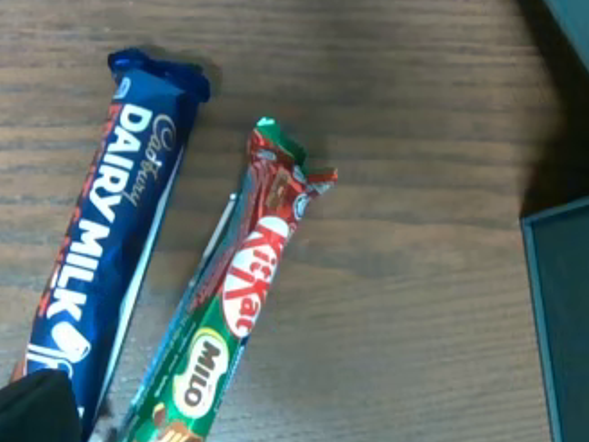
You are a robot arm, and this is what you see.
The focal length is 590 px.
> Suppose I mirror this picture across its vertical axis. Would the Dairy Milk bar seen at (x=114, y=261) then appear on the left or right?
right
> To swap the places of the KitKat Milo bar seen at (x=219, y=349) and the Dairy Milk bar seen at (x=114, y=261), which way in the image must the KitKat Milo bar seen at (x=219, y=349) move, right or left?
left
